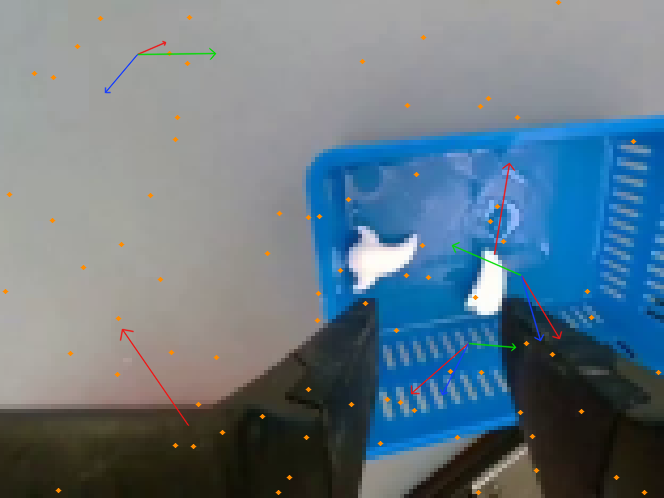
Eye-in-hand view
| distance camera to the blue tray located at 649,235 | 19.4cm. |
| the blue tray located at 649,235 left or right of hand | Right. |
